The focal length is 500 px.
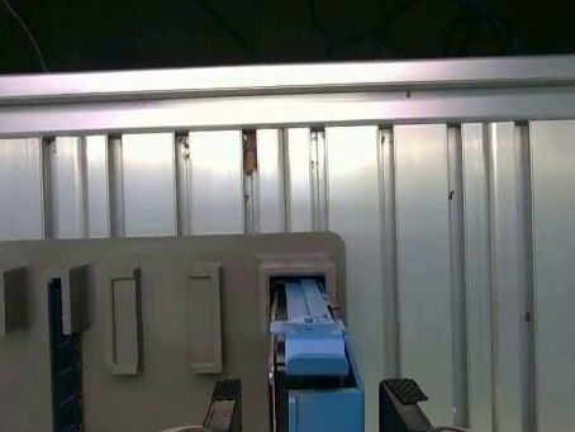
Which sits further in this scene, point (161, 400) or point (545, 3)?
point (545, 3)

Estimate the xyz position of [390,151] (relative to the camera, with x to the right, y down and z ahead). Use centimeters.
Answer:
(6.1, -3.8, 29.8)

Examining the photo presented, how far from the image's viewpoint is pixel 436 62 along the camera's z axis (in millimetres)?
290

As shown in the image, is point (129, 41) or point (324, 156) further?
point (129, 41)

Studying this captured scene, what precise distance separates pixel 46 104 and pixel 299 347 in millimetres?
236

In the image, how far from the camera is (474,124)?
0.292 meters

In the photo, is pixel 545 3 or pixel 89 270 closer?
pixel 89 270

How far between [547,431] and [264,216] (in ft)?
0.683

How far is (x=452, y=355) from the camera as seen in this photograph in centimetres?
29.6

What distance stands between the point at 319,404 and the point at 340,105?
0.195 meters

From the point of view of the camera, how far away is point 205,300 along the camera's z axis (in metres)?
0.278

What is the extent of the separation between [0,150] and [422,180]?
25.0 centimetres

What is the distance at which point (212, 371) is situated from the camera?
27.7cm

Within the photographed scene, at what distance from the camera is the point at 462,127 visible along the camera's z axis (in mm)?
293

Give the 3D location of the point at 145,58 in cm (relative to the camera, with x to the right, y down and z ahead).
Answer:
(-31.8, -35.0, 110.6)

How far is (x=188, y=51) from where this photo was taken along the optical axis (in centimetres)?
110.5

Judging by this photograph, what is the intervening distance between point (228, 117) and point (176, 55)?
2.917ft

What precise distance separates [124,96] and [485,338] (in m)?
0.255

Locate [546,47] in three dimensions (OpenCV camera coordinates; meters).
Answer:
(0.565, -0.368, 1.090)

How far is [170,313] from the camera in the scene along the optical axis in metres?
0.286

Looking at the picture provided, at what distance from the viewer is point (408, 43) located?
3.602ft
